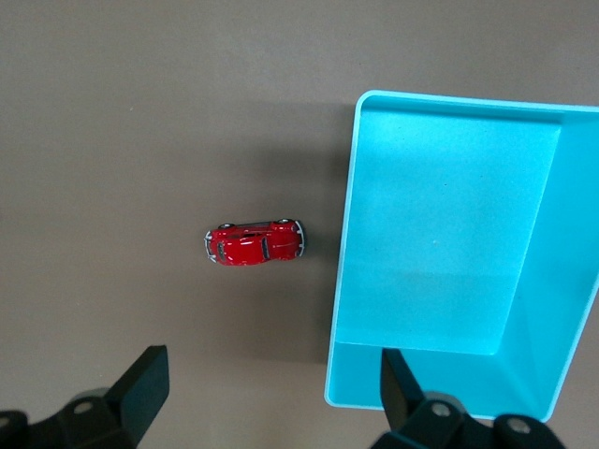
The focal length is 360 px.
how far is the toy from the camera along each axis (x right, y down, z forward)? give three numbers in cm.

[-5.2, 2.0, 40.0]

